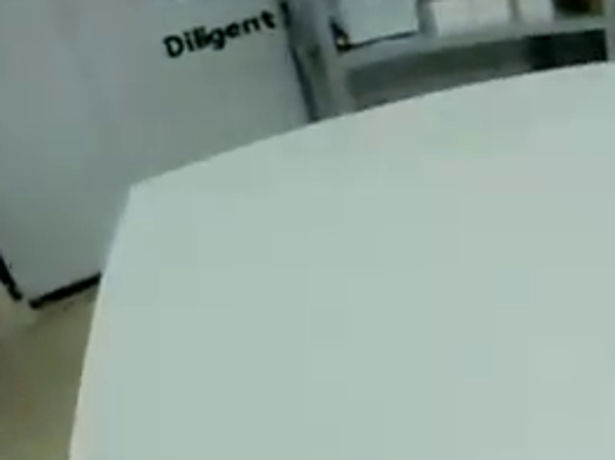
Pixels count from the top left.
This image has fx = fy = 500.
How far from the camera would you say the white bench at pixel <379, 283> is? Approximately 0.35 m.
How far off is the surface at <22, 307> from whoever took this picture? Approximately 2.13 m.
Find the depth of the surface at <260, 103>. Approximately 2.42 m.
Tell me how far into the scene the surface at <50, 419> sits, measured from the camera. Approximately 1.49 m.
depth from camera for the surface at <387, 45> Approximately 1.97 m.
